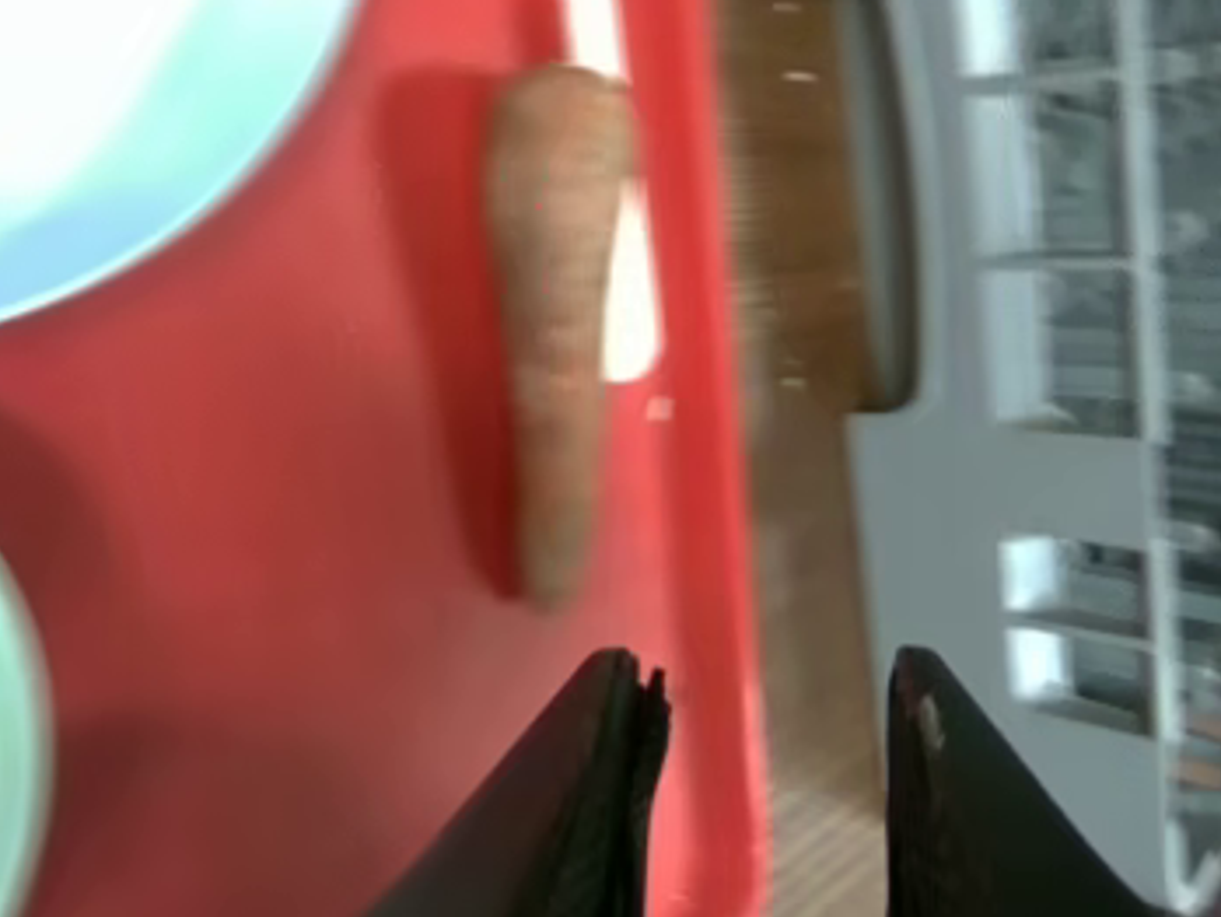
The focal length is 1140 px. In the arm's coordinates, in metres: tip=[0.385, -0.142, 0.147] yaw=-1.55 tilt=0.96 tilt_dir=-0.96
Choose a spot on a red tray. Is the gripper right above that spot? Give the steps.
Red tray: at (218, 442)
Where the gripper would land: (72, 502)
Offset right in the picture ≈ 0.025 m
Offset up in the picture ≈ 0.008 m
Picture right, in the arm's axes = (cos(yaw), sin(yaw)) = (cos(-1.55), sin(-1.55)) = (0.021, -1.000)
Picture up, in the arm's axes = (-sin(yaw), cos(yaw)) = (1.000, 0.021)
Move = offset right × picture right + offset up × picture up = 0.025 × (0.021, -1.000) + 0.008 × (1.000, 0.021) = (0.009, -0.025) m
Target = tip + move = (0.385, -0.142) + (0.009, -0.025) = (0.394, -0.167) m
Distance to move = √(0.009² + (-0.025)²) = 0.027 m
Lined up (within 0.02 m)? 0.027 ≥ 0.02, so no
